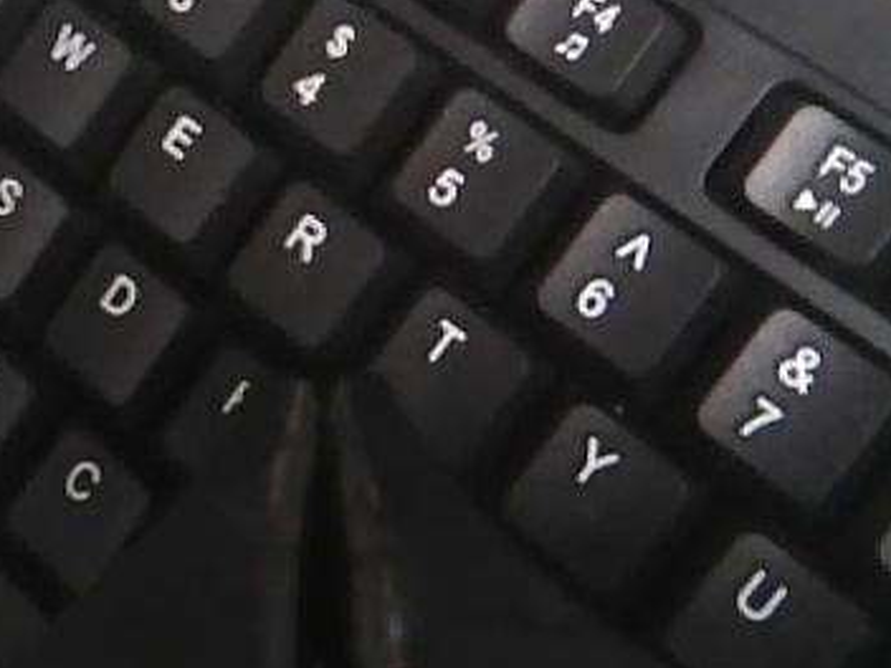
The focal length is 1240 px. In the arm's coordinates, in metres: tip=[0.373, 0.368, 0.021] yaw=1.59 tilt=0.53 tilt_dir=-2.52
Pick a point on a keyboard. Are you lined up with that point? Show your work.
Keyboard: at (158, 36)
Where the gripper would land: (357, 507)
Offset right in the picture ≈ -0.026 m
Offset up in the picture ≈ 0.053 m
Picture right, in the arm's axes = (cos(yaw), sin(yaw)) = (cos(1.59), sin(1.59)) = (-0.019, 1.000)
Picture up, in the arm's axes = (-sin(yaw), cos(yaw)) = (-1.000, -0.019)
Move = offset right * picture right + offset up * picture up = -0.026 * (-0.019, 1.000) + 0.053 * (-1.000, -0.019) = (-0.053, -0.027) m
New position = tip + move = (0.373, 0.368) + (-0.053, -0.027) = (0.320, 0.341) m
Length of the move = sqrt((-0.053)^2 + (-0.027)^2) = 0.059 m
Lined up (within 0.02 m)? 0.059 >= 0.02, so no
